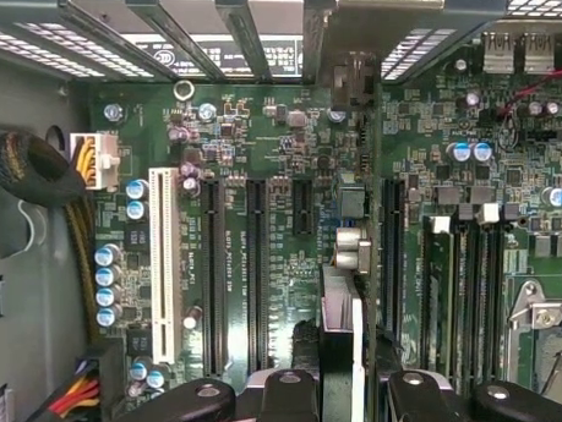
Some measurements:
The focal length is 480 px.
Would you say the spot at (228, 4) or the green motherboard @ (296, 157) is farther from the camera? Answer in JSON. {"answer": "green motherboard @ (296, 157)"}
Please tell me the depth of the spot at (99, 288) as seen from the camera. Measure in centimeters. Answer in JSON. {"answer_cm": 22.4}
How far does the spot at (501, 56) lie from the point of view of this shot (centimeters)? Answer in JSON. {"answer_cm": 19.5}
